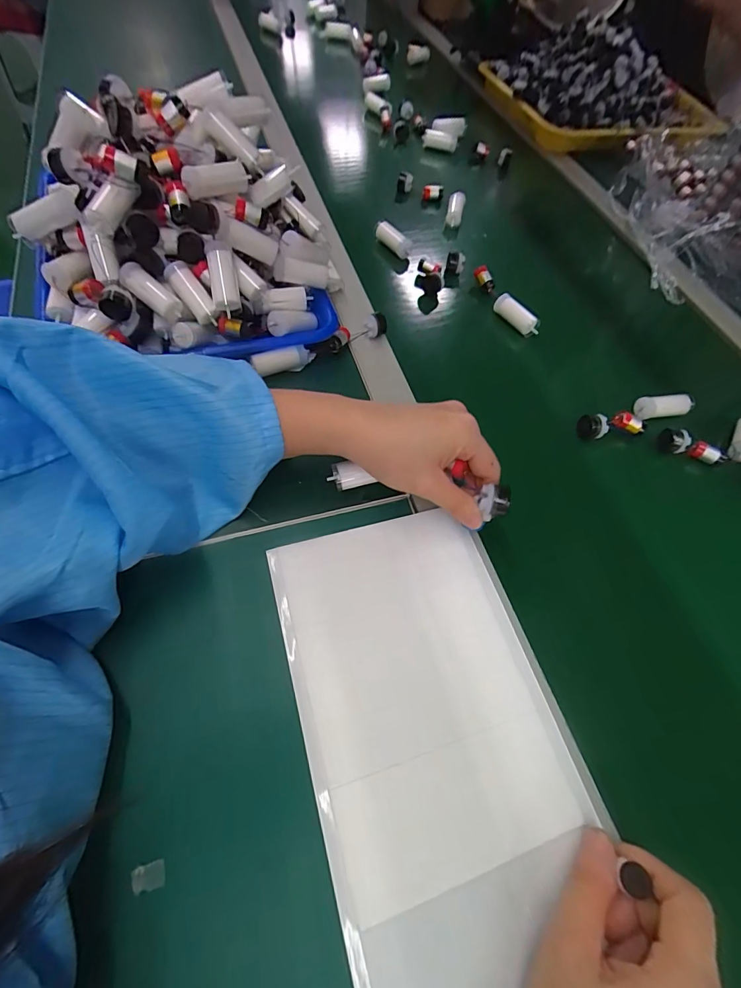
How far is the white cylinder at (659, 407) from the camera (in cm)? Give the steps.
Opposite edges: (632, 410), (693, 402)
Actual span ≈ 6.1 cm
Span in pixels = sqrt((693 - 632)^2 + (410 - 402)^2) = 62 px
Focal length ≈ 420 px
Depth = focal length * actual span / span in pixels = 420 * 6.1 / 62 = 41.3 cm
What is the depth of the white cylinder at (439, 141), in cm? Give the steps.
Opposite edges: (422, 137), (457, 144)
Actual span ≈ 5.8 cm
Span in pixels = sqrt((457 - 422)^2 + (144 - 137)^2) = 36 px
Depth = focal length * actual span / span in pixels = 420 * 5.8 / 36 = 67.7 cm
